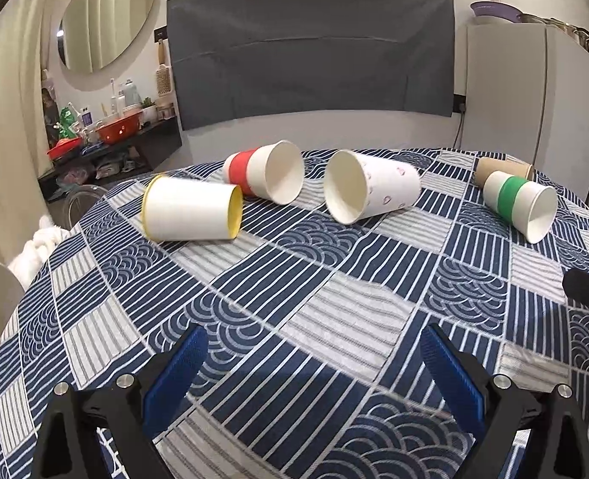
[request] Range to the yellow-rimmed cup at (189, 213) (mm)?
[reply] 236 mm.
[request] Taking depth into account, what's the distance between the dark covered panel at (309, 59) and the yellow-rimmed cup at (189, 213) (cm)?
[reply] 90.0 cm.
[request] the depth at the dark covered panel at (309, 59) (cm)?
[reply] 83.1 cm.
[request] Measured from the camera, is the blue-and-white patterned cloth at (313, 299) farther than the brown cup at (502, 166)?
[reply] No.
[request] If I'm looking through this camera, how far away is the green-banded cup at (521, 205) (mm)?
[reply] 211 mm.
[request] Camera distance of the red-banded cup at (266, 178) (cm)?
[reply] 29.3 cm.
